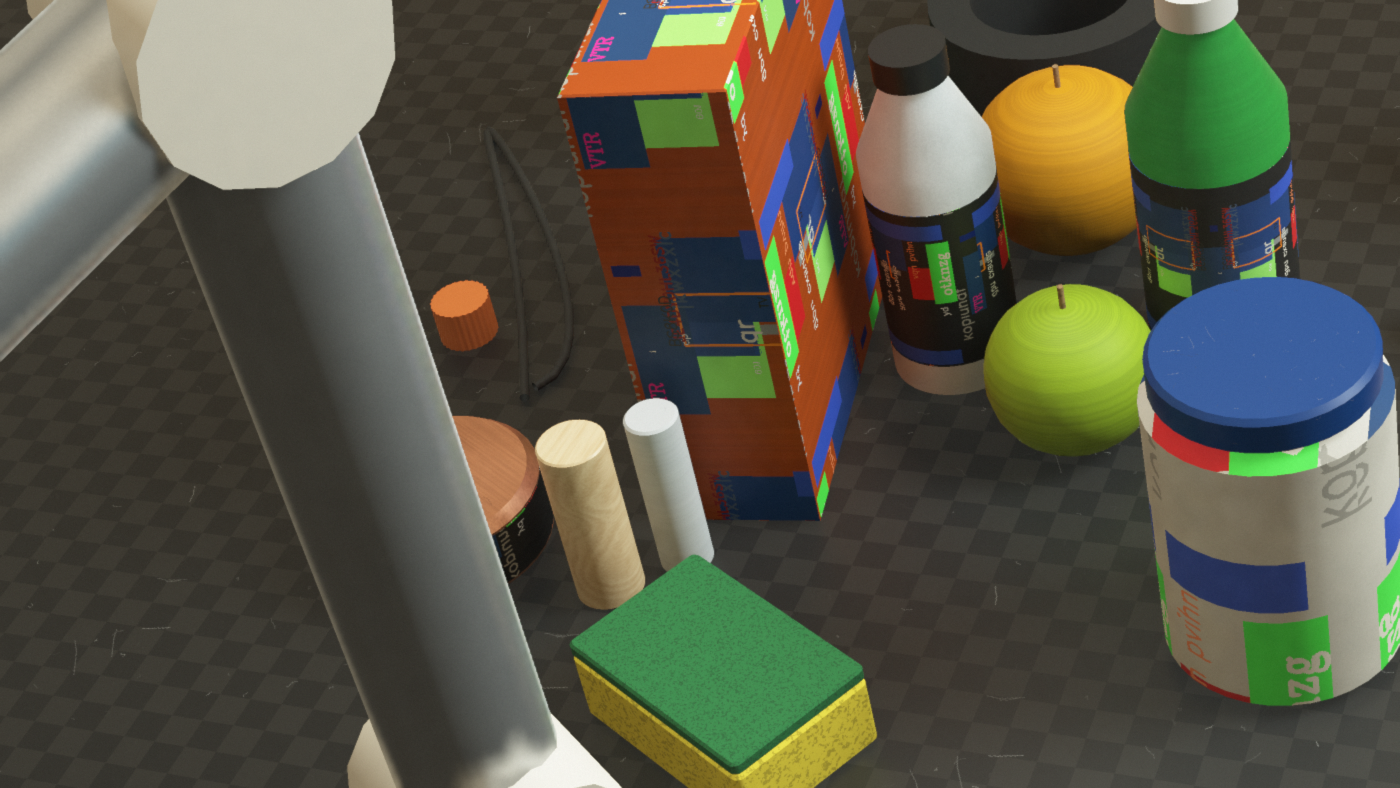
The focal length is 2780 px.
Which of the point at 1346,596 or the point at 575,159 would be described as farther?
the point at 575,159

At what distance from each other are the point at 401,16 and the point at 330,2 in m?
0.858

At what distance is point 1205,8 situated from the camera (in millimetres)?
1006

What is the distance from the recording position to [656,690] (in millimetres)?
985

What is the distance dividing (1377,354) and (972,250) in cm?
22.7

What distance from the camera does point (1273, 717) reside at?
97.0 cm

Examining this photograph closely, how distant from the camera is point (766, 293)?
102.4 centimetres

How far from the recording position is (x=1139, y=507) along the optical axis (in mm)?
1066

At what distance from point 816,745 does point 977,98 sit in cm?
39.6

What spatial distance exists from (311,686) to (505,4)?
0.496 m

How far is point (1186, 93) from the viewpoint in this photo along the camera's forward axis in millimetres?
1024

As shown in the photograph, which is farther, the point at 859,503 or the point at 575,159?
the point at 859,503

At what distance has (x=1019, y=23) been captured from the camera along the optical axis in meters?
1.325

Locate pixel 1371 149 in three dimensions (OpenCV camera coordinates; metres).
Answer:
(0.294, -0.107, 1.214)

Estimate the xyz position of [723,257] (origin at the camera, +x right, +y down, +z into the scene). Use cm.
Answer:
(0.9, -5.0, 101.7)

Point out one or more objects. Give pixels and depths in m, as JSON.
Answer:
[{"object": "bottle", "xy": [933, 214], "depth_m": 1.082}, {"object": "cap", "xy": [464, 315], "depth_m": 1.215}]

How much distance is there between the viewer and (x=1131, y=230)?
1175 millimetres

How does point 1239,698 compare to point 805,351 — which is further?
point 805,351
